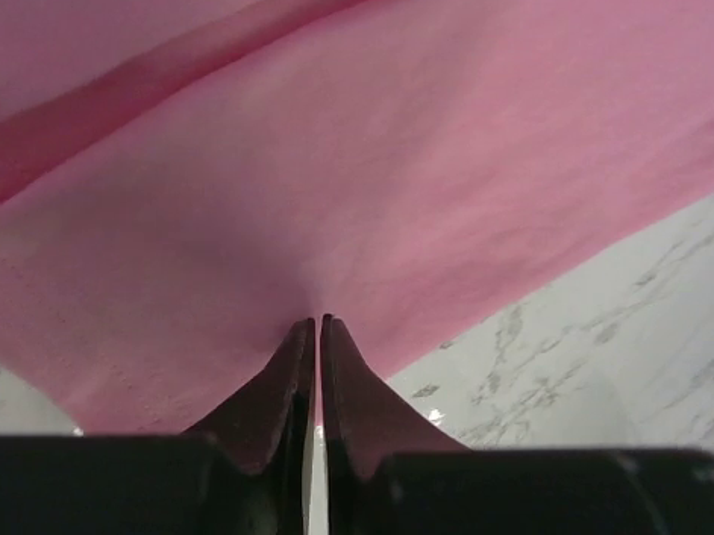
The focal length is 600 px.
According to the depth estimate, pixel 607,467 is 35 mm from the camera.
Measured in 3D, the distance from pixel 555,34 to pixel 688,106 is 62 mm.
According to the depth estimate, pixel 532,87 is 145 mm from the camera.
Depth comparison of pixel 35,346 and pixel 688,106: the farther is pixel 688,106.
